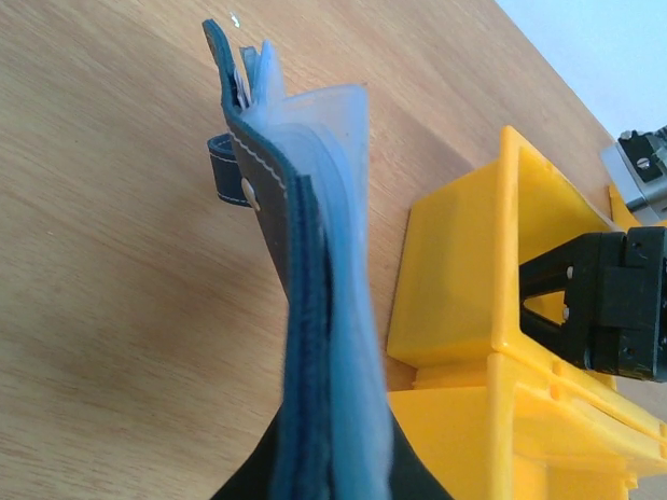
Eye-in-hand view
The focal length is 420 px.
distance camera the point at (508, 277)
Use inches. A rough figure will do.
Somewhere near 7in.

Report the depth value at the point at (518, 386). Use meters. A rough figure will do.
It's about 0.16m away.

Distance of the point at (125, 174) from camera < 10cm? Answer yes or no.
no

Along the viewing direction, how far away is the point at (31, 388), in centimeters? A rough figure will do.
Its depth is about 13cm.

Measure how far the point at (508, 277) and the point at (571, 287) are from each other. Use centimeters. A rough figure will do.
Best guess: 6cm.

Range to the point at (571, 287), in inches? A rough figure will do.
Around 8in.

